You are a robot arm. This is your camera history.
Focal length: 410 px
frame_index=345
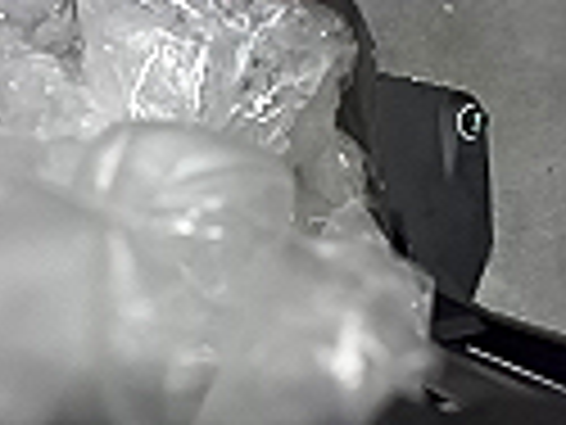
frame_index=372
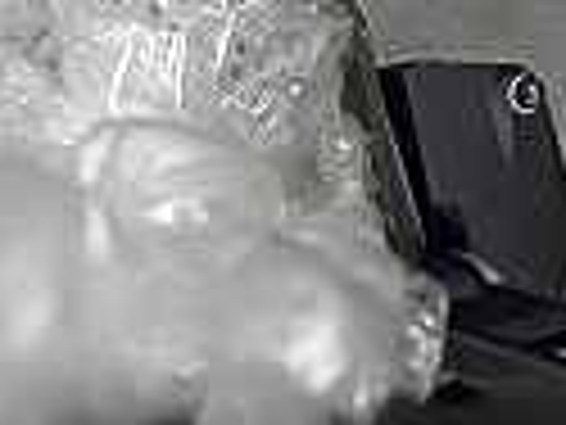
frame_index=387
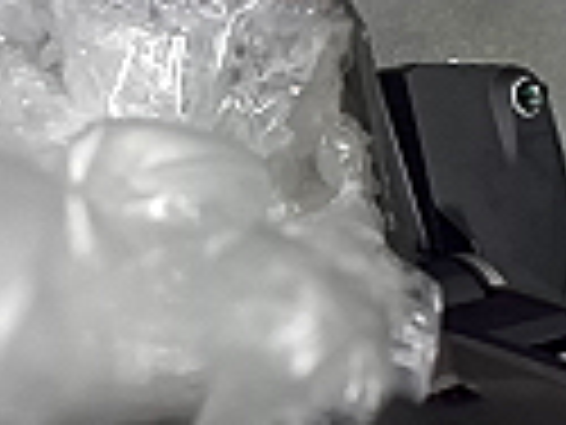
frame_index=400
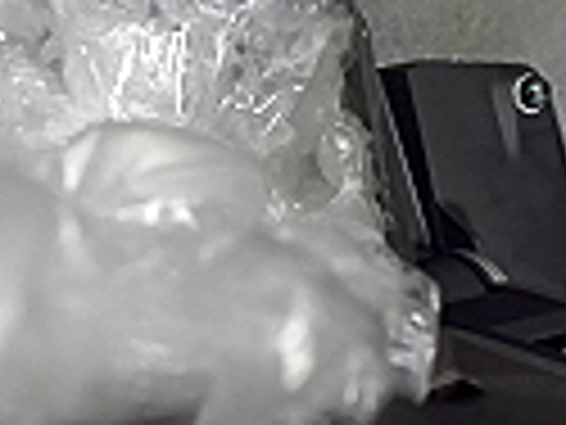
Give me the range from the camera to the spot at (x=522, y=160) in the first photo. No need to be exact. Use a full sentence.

The depth of the spot at (x=522, y=160) in the first photo is 119 cm.

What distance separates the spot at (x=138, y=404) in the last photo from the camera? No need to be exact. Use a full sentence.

The camera's distance to the spot at (x=138, y=404) in the last photo comes out to 12 cm.

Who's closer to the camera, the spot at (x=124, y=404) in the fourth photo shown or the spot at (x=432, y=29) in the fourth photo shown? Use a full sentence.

For the spot at (x=124, y=404) in the fourth photo shown versus the spot at (x=432, y=29) in the fourth photo shown, closer to the camera is the spot at (x=124, y=404) in the fourth photo shown.

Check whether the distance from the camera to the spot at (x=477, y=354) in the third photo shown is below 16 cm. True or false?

false

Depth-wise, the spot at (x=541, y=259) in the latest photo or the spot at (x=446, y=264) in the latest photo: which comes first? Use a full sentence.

Of the spot at (x=541, y=259) in the latest photo and the spot at (x=446, y=264) in the latest photo, the lower depth value goes to the spot at (x=446, y=264) in the latest photo.

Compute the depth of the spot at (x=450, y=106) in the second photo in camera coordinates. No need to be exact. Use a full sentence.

Along the camera's viewing axis, the spot at (x=450, y=106) in the second photo is 55 cm out.

